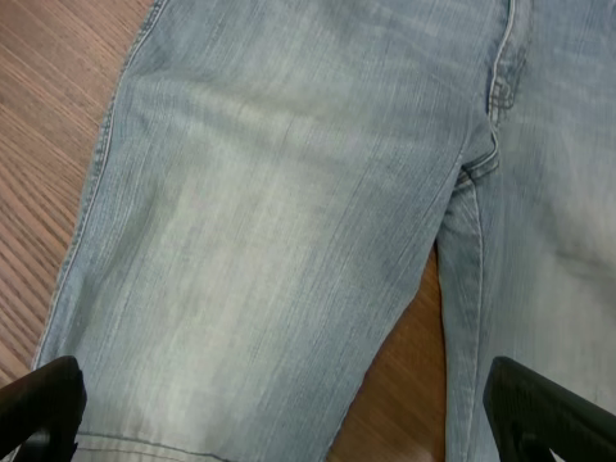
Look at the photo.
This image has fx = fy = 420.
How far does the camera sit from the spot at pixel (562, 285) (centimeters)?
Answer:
~32.4 centimeters
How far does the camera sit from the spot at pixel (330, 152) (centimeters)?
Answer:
~28.4 centimeters
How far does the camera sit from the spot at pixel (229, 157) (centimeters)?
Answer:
~26.7 centimeters
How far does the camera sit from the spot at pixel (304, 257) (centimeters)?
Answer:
~27.7 centimeters
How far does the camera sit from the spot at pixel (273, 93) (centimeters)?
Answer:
~27.6 centimeters
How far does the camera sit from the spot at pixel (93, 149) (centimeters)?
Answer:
~24.8 centimeters
